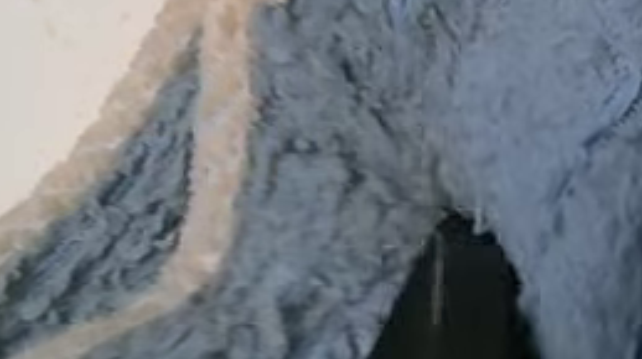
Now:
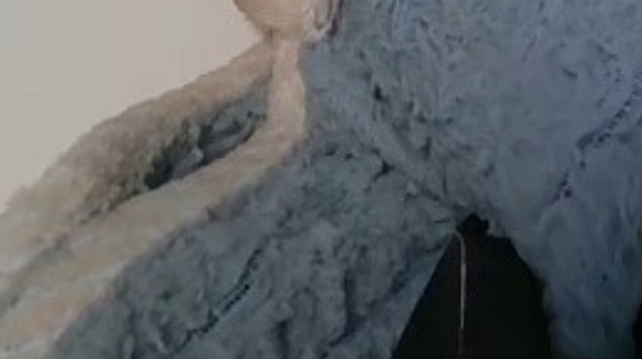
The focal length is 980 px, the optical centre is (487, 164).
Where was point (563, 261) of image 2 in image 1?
moved
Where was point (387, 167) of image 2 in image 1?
moved
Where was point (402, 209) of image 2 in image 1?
moved
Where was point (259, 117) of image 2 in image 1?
moved
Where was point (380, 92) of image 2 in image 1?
moved
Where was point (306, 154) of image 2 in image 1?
moved
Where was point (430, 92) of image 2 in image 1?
moved
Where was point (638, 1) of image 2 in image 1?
moved
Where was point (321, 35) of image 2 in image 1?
moved
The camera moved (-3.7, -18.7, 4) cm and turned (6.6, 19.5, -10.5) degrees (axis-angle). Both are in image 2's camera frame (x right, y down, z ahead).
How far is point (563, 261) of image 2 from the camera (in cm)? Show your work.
Match in image 1: it moved, so can't triangulate
Depth ~ 9.8 cm
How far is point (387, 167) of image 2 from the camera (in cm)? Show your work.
Match in image 1: it moved, so can't triangulate
Depth ~ 11.2 cm
